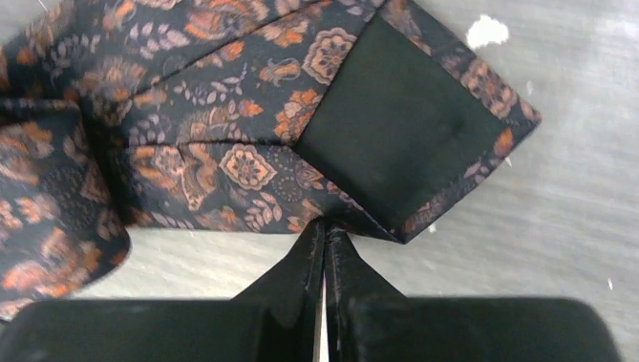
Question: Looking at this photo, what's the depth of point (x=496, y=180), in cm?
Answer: About 12.6 cm.

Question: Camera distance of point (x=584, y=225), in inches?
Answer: About 4.9 in.

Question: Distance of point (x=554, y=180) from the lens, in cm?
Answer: About 12.1 cm.

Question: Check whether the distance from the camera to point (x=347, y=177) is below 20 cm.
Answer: Yes.

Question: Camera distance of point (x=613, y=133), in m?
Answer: About 0.111 m.

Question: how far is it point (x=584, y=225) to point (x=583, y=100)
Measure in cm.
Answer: About 4.0 cm.

